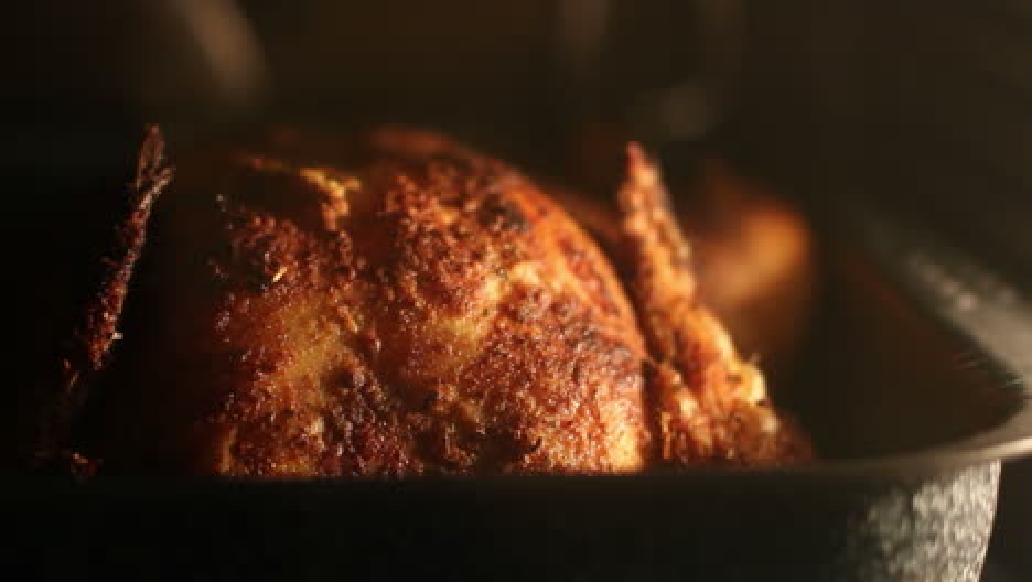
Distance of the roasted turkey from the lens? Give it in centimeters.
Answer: 55.5
